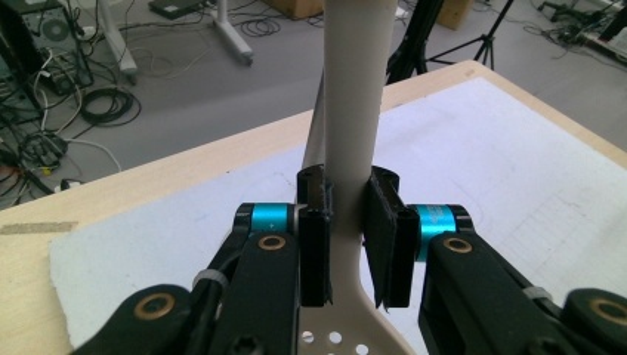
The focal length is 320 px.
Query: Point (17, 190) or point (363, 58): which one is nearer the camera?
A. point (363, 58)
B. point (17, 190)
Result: A. point (363, 58)
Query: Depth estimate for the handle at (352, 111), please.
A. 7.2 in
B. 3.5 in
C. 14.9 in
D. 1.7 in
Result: B. 3.5 in
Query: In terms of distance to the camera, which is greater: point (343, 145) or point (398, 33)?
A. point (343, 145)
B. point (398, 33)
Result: B. point (398, 33)
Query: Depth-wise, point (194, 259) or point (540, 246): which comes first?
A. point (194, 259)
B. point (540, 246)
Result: A. point (194, 259)
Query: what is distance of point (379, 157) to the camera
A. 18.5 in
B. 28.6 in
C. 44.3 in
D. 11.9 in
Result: A. 18.5 in
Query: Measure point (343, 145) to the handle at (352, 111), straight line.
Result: 0.4 in.
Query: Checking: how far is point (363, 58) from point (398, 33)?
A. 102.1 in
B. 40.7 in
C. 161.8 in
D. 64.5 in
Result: A. 102.1 in
